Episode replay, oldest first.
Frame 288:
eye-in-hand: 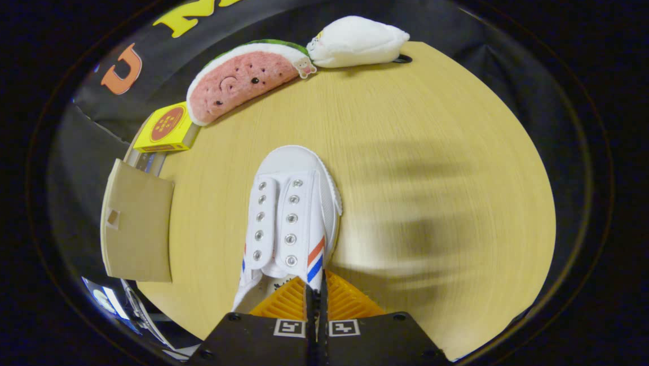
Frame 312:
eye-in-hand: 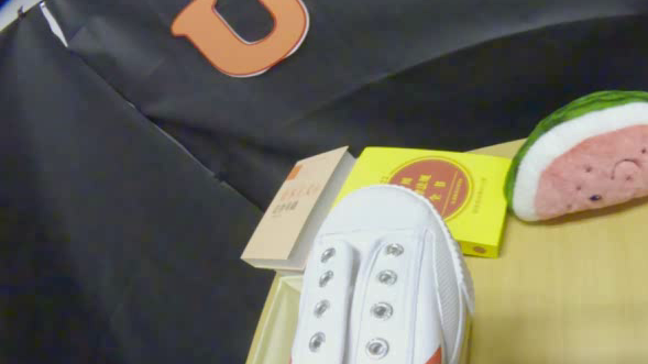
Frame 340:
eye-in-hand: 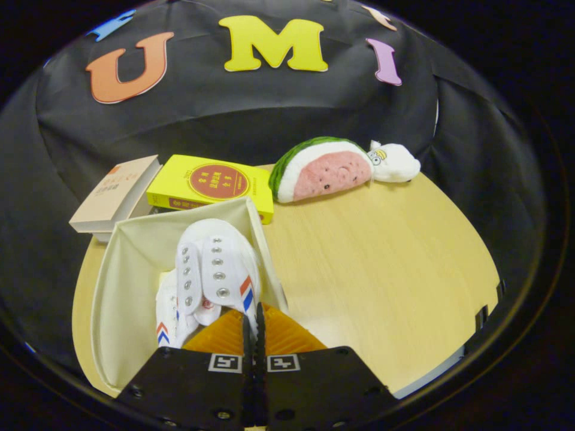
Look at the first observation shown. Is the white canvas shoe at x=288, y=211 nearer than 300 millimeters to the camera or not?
Yes
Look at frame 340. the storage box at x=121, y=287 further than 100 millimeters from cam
Yes
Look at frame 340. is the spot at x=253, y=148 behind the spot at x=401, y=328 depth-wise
Yes
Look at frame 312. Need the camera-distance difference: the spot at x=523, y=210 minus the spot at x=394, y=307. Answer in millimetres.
278 millimeters
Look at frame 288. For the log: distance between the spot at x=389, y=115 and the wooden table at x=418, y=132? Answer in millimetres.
47 millimeters
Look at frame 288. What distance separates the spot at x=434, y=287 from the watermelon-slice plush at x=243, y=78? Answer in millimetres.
432 millimeters
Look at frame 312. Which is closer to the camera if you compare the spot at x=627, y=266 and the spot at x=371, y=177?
The spot at x=627, y=266
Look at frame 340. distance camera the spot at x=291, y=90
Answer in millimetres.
497 millimeters
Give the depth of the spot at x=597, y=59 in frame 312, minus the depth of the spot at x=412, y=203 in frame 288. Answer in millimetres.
301 millimeters
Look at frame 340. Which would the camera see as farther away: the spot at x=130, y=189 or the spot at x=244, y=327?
The spot at x=130, y=189
